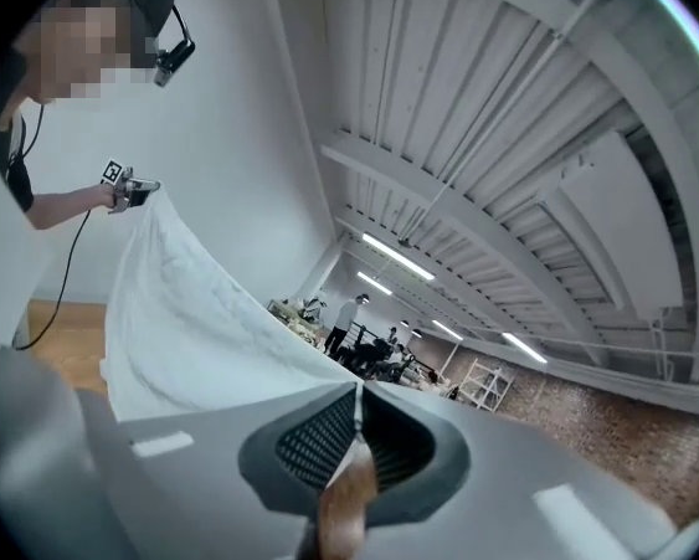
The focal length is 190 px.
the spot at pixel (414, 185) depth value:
168 cm.
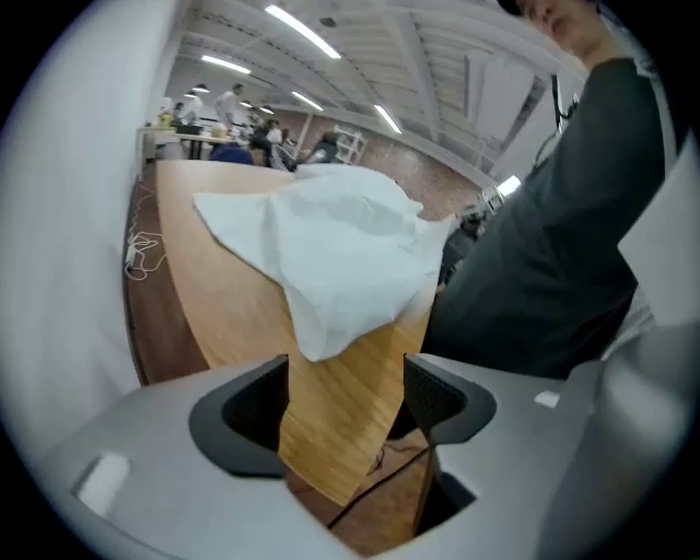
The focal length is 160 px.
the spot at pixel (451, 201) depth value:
409 cm.
